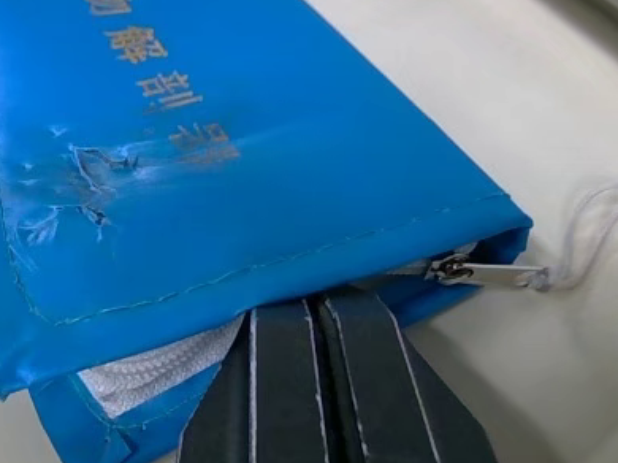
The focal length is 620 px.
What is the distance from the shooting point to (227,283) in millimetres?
87

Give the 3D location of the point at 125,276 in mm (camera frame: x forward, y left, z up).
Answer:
(88, 26, -6)

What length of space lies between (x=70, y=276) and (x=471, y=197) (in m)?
0.065

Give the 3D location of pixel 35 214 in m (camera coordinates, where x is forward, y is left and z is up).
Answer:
(0.093, 0.043, 0.003)

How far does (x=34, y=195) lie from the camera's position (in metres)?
0.096

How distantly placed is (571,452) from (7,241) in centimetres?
9.4

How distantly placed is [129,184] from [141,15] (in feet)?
0.172

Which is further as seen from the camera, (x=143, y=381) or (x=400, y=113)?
(x=400, y=113)

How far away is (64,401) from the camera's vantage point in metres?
0.094

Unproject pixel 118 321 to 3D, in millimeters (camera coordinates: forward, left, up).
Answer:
(82, 26, -12)

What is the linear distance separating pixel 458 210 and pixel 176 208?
0.148 ft

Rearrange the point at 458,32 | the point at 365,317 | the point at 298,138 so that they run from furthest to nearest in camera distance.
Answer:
the point at 458,32, the point at 298,138, the point at 365,317

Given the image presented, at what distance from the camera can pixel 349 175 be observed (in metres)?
0.106

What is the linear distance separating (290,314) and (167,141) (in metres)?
0.044

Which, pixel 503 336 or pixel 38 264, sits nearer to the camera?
pixel 38 264

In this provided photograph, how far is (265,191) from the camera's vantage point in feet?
0.334

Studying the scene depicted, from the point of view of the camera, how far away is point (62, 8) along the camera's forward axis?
134 mm

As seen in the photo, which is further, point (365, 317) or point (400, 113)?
point (400, 113)

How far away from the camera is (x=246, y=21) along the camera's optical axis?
0.453ft

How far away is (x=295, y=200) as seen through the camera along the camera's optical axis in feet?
0.330

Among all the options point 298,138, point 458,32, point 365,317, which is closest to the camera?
point 365,317

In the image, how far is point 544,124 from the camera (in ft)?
0.499
